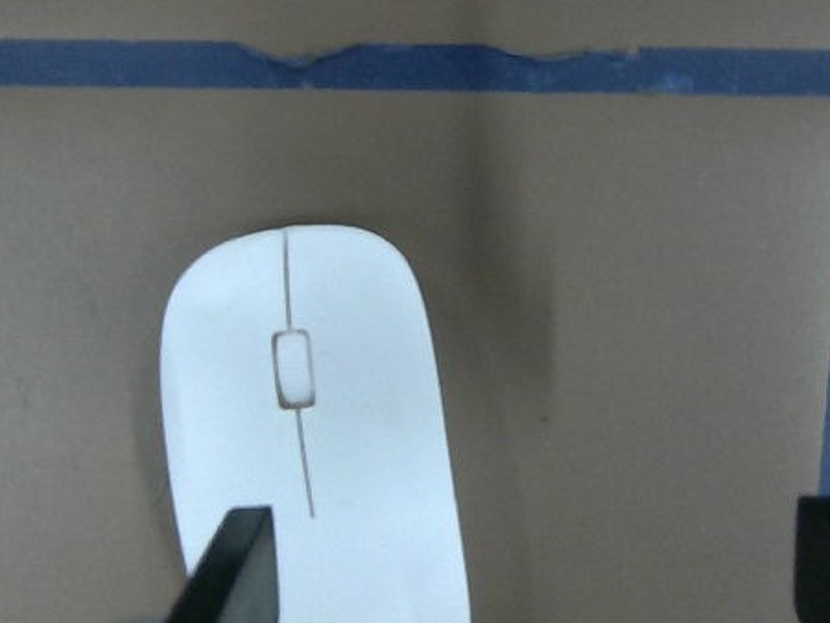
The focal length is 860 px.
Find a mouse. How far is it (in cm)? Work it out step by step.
Location: (318, 435)
Edges: (169, 470), (444, 430)
Apparent span = √((444 - 169)² + (470 - 430)²) = 278 px
Real span ≈ 5.6 cm
Distance from the camera = focal length · real span / apparent span = 860 · 5.6 / 278 = 17.3 cm
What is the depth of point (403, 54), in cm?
18.3
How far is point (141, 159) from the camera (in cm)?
18.7
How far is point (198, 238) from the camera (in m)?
0.190
